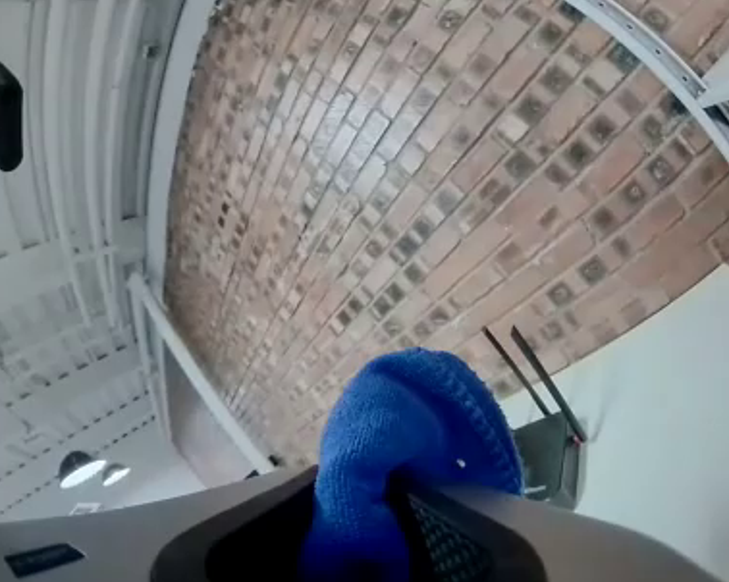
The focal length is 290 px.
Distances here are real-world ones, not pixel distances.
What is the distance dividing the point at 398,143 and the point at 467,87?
19.9 cm

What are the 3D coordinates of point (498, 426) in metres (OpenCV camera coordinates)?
(0.049, 0.049, 0.094)

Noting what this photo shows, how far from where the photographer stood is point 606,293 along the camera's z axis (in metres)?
0.498

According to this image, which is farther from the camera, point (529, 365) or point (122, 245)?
point (122, 245)

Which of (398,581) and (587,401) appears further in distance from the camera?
(587,401)

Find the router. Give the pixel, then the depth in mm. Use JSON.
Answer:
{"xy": [566, 457], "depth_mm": 316}

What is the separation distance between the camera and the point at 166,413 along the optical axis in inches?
147.07

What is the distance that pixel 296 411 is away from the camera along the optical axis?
135.2 cm

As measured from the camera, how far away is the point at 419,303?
2.511 feet

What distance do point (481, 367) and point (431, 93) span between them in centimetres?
66.7

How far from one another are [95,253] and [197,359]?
103.1 centimetres

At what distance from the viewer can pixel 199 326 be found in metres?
1.724

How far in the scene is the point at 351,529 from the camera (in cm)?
7.2

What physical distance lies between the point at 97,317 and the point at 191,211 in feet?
6.683

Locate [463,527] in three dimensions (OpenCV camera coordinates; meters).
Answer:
(0.025, 0.059, 0.058)

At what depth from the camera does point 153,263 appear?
1883mm

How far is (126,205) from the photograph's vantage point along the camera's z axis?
6.250ft
